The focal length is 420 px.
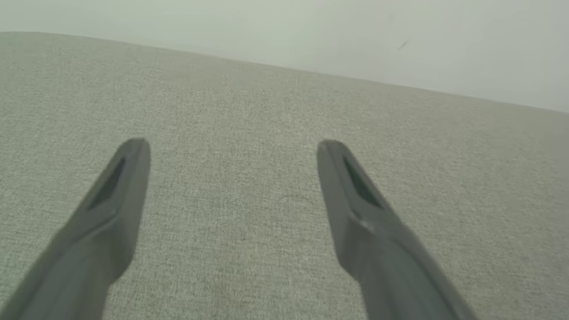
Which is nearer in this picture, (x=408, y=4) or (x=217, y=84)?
(x=217, y=84)

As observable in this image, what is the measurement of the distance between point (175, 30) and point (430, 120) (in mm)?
399

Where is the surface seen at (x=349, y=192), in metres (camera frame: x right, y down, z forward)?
(0.013, 0.007, 0.090)

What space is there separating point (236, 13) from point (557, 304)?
0.519m

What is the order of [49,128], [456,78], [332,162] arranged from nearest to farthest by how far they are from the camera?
[332,162], [49,128], [456,78]

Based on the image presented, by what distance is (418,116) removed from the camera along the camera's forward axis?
41.4 cm

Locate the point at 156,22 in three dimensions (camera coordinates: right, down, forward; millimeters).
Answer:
(-193, -211, 609)

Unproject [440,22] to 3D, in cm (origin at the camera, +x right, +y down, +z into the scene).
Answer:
(23.2, -20.7, 65.6)

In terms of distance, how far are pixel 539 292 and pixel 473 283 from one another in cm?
3.9

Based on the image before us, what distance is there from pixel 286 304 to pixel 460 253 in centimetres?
11.8

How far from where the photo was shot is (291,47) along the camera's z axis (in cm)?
65.3

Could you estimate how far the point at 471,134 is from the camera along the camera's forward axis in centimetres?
40.6

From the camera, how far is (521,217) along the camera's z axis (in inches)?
12.31

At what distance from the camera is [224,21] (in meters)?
0.619

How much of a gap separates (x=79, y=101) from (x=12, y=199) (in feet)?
0.388

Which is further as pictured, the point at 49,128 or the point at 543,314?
the point at 49,128

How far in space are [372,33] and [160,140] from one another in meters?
0.460

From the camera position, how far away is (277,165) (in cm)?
29.8

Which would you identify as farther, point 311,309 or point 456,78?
point 456,78

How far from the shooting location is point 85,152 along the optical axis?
270 millimetres

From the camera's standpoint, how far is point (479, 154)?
374 mm

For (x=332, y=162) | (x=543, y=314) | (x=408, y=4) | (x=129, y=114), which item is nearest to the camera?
(x=332, y=162)

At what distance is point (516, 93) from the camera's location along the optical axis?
2.402 ft
